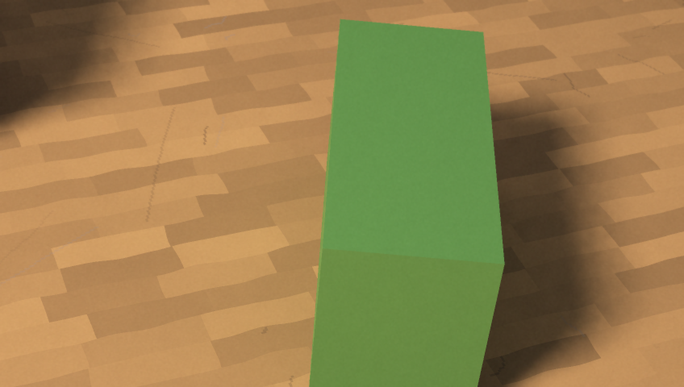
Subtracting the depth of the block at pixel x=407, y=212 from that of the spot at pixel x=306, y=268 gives 6 cm.
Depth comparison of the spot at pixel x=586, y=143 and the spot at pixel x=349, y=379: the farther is the spot at pixel x=586, y=143.
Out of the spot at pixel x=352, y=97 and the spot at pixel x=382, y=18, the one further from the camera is the spot at pixel x=382, y=18.
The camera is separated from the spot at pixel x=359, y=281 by 29 cm.
